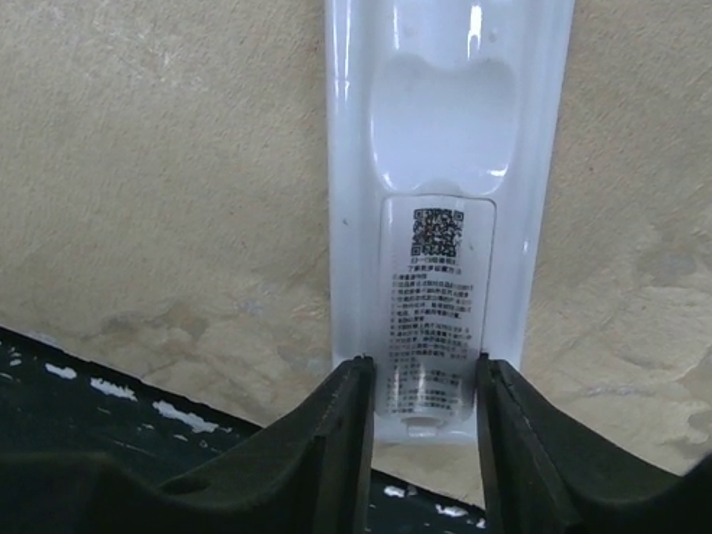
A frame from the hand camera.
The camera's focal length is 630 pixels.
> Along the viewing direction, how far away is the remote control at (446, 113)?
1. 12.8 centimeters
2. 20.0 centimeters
1
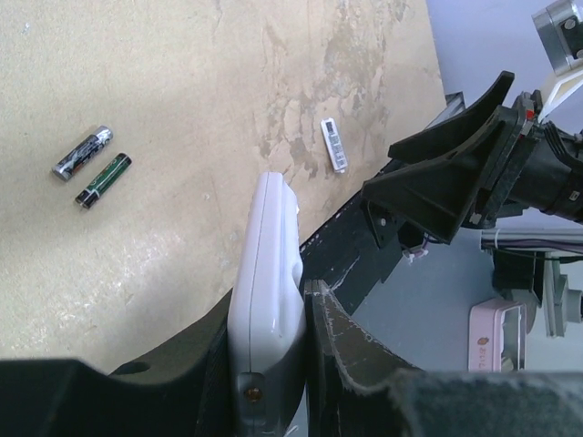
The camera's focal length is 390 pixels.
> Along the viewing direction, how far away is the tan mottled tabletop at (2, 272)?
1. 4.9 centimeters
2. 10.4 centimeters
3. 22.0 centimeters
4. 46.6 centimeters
3
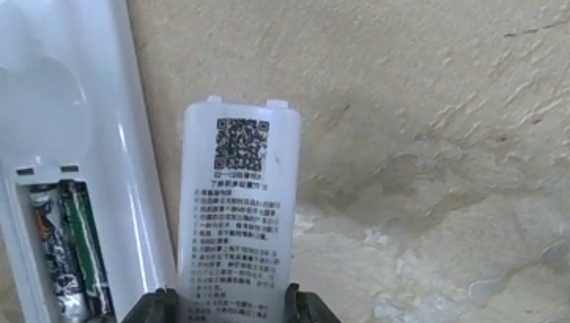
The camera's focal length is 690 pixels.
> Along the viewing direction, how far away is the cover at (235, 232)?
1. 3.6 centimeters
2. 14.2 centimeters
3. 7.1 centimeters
2
